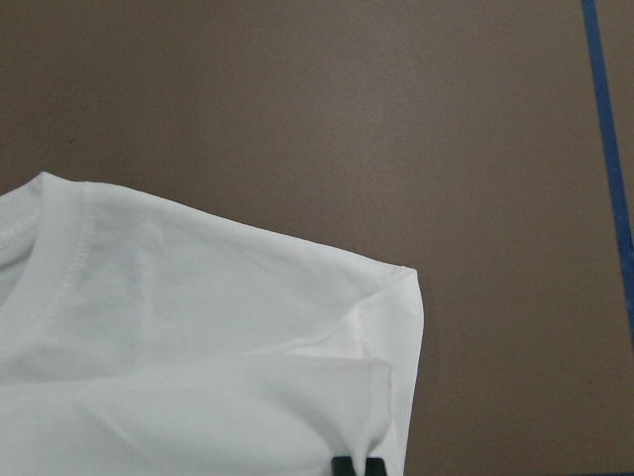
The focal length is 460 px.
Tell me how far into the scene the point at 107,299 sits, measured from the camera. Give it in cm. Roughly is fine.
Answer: The camera is 24 centimeters from the point at 107,299.
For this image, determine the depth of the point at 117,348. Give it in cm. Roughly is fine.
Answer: Estimated at 23 centimeters.
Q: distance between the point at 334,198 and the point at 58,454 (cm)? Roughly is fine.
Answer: About 19 centimeters apart.
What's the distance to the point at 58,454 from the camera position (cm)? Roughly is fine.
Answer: The camera is 21 centimeters from the point at 58,454.
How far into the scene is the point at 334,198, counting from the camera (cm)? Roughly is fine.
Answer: 26 centimeters, roughly.
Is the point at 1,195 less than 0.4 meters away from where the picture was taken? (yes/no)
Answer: Yes
